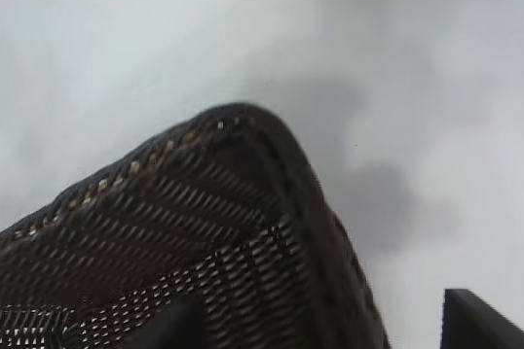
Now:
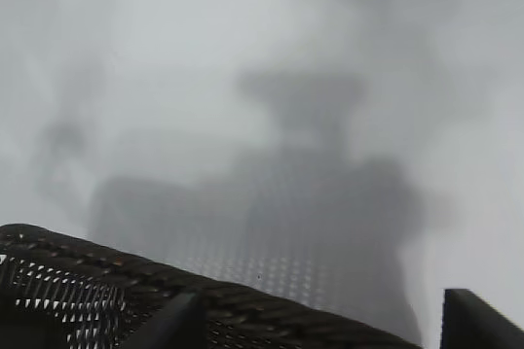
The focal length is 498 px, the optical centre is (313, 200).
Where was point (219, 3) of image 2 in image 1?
[220, 9]
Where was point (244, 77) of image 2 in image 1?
[245, 82]
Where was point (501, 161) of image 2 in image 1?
[500, 168]
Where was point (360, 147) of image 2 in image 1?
[360, 153]
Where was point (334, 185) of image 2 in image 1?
[334, 190]
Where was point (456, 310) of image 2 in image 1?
on the gripper
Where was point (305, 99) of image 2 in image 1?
[305, 105]
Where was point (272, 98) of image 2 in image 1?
[272, 104]
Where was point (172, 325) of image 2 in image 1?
on the gripper
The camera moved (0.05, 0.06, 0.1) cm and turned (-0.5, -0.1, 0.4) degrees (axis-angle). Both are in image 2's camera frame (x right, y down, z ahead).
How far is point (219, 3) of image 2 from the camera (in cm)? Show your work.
In image 1: (220, 9)
Lens distortion: small
With the camera's turn undone = (220, 9) rotated by (0.5, 0.1, -0.4) degrees = (219, 5)
Parallax in y = 5 − 3 = 2 px, too small to triangulate
Estimated depth ≈ 45.3 cm
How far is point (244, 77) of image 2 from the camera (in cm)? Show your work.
In image 1: (245, 82)
Lens distortion: small
With the camera's turn undone = (245, 82) rotated by (0.5, 0.1, -0.4) degrees = (245, 78)
Parallax in x = 245 − 244 = 1 px, too small to triangulate
Estimated depth ≈ 42.8 cm
